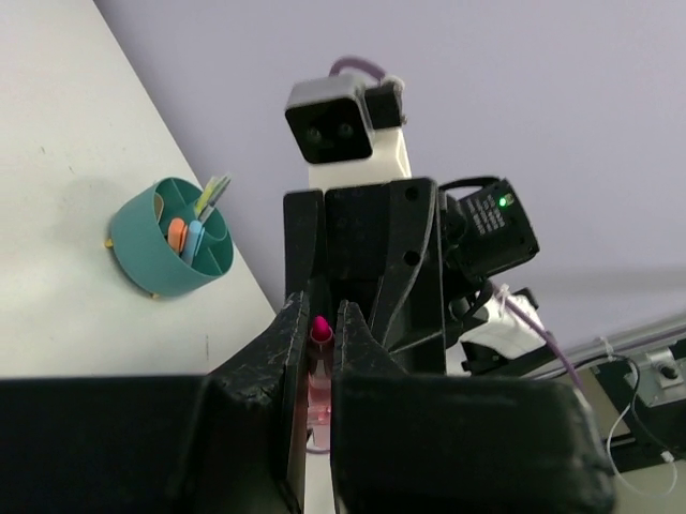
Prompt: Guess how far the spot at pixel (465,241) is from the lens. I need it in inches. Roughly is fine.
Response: 11

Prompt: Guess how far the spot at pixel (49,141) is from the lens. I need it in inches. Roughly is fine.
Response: 21

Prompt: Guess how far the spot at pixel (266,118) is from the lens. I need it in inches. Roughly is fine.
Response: 31

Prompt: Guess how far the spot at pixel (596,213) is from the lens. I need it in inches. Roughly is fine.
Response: 28

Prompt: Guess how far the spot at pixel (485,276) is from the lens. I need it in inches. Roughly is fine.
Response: 12

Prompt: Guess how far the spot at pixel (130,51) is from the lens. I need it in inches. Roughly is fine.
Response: 31

